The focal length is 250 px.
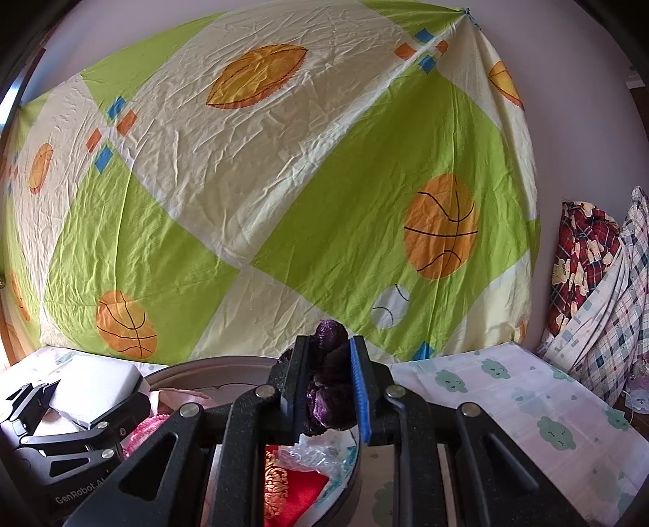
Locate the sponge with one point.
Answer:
(97, 385)

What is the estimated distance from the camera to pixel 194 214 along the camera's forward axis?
0.978 ft

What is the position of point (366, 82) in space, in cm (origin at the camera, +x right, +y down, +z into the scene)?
(5.9, -29.4, 28.3)

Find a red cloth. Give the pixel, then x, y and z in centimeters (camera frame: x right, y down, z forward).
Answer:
(292,491), at (-2.4, 14.4, 12.2)

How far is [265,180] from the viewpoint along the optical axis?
0.994ft

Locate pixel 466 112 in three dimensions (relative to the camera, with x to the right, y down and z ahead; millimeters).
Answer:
(238, -285, 304)

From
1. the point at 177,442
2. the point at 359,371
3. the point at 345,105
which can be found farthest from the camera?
the point at 345,105

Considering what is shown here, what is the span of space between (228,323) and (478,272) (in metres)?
0.416

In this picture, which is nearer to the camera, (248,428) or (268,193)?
(248,428)

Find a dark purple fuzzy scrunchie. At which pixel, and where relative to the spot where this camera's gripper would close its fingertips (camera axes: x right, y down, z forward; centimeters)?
[329, 401], offset (0.0, 1.6, -3.2)

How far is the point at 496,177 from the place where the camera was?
1.055 ft

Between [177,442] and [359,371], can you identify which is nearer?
[177,442]

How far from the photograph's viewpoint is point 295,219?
1.065 ft

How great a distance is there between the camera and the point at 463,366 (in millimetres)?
348

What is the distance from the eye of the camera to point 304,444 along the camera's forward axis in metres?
0.163

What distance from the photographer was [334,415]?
0.096m

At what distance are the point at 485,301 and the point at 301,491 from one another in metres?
0.405

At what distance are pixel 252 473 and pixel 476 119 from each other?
0.496 m

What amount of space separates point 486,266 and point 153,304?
1.797ft

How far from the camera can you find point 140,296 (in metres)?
0.313
